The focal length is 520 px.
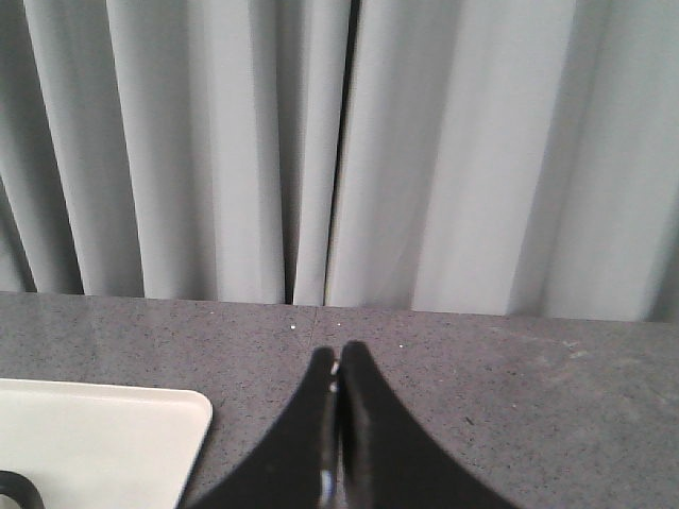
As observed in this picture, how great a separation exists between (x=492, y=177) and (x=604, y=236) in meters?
0.17

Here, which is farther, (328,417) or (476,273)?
(476,273)

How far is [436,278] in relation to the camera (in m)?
0.70

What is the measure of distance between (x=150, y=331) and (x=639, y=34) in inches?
25.06

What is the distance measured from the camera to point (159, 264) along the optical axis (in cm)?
67.9

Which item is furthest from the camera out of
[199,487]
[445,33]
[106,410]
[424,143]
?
[424,143]

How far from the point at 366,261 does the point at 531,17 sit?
32.7cm

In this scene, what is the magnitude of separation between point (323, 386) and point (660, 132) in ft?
2.05

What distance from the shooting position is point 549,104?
557 millimetres

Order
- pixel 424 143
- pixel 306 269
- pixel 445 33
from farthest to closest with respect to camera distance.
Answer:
pixel 306 269 → pixel 424 143 → pixel 445 33

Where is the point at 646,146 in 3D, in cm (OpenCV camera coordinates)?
(34.5, -12.2, 59.2)

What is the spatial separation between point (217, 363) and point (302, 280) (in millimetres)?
157

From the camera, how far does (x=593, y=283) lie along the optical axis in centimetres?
68.0

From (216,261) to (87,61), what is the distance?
27.9 cm

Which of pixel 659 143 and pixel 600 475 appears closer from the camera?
pixel 600 475

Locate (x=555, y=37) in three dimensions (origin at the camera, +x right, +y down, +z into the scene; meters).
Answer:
(0.218, -0.220, 0.531)

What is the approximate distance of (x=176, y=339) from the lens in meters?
0.62

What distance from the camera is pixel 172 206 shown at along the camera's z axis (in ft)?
2.14

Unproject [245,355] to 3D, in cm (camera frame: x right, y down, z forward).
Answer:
(-10.6, 11.4, 59.4)

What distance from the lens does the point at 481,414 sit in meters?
0.52

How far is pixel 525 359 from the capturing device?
0.60m

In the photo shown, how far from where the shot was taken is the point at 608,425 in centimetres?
51.1

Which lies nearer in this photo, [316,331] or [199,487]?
[199,487]
